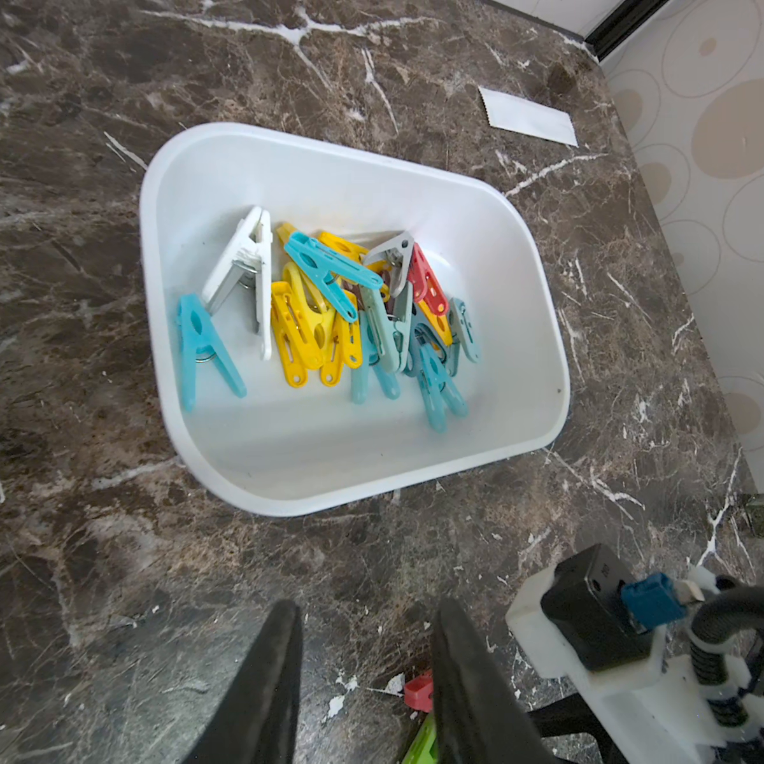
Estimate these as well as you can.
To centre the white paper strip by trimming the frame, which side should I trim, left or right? left
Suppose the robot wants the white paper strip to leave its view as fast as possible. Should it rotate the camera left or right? left
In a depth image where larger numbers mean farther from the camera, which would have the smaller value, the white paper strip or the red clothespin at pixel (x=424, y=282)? the red clothespin
